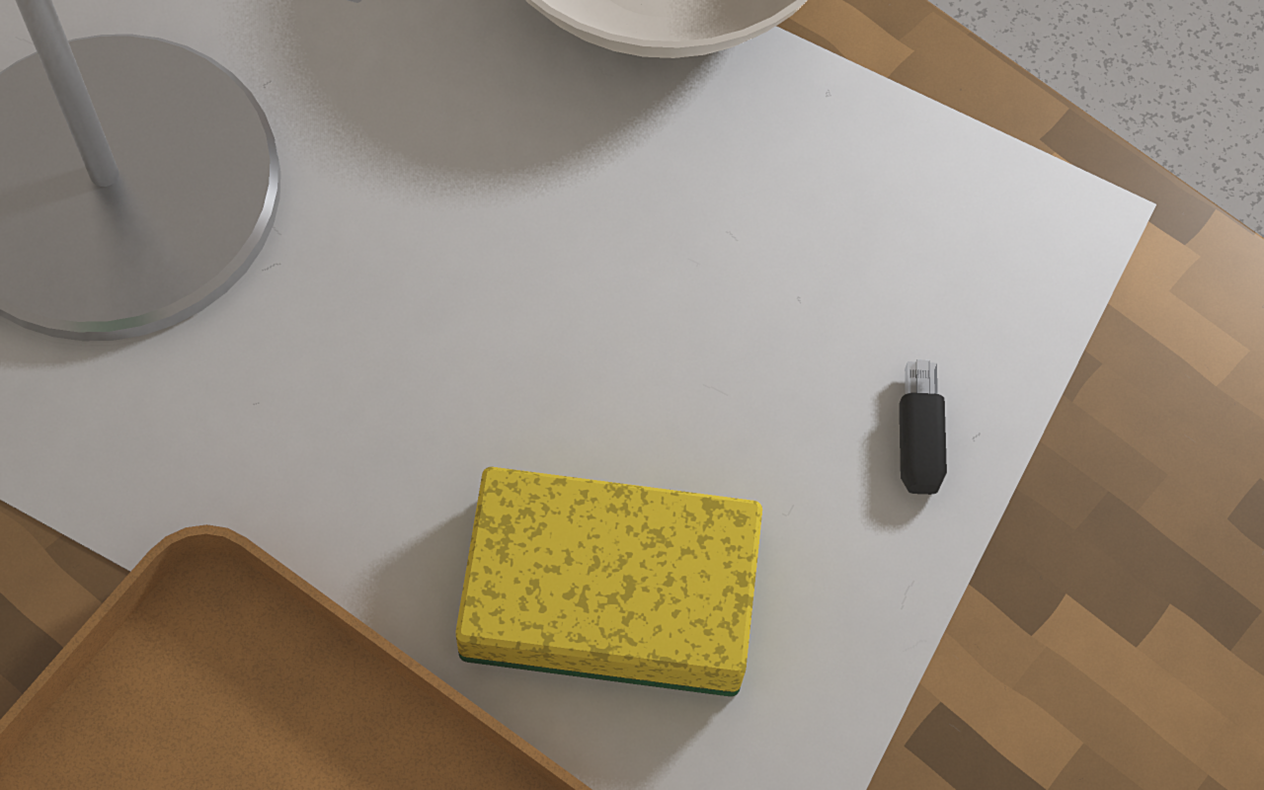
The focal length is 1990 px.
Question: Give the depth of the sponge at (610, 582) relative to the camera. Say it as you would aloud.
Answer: Seventy-two centimetres.

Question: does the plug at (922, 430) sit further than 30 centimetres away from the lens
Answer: Yes.

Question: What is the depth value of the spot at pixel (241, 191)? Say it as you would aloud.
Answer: Eighty centimetres.

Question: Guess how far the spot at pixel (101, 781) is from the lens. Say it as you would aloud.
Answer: Seventy-one centimetres.

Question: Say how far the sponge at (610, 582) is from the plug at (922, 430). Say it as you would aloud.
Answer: Fourteen centimetres.

